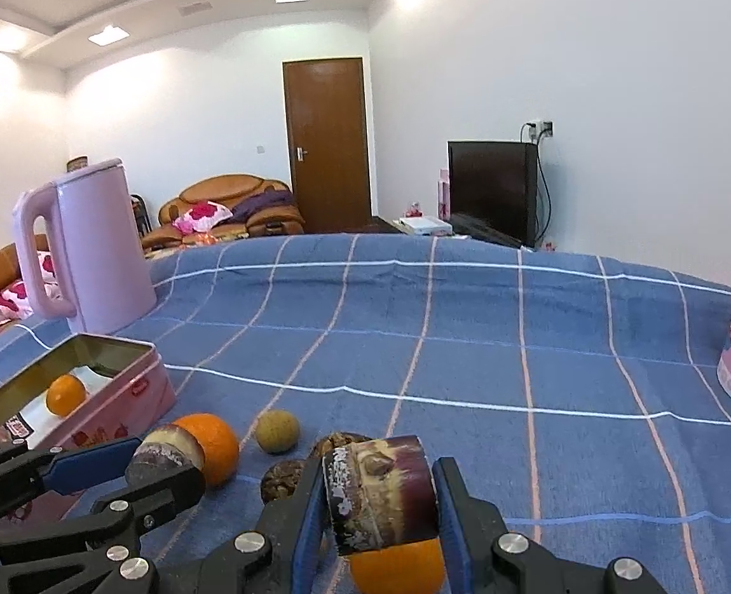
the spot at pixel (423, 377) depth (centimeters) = 28.4
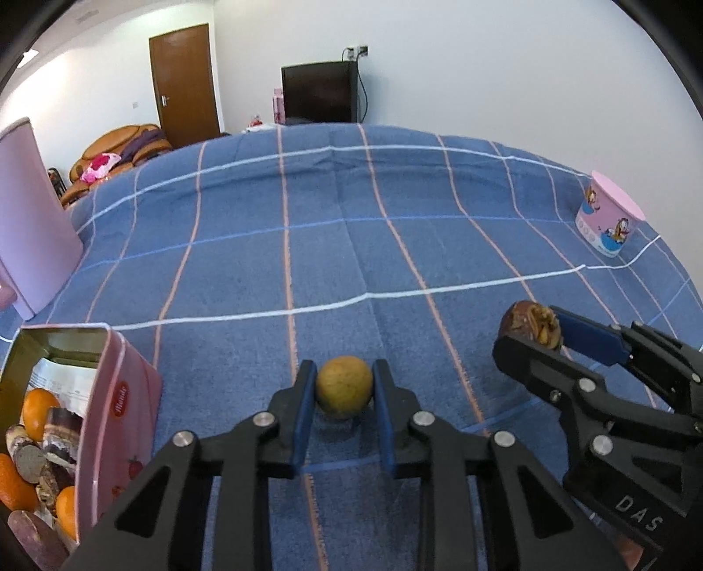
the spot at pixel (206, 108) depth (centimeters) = 281.8
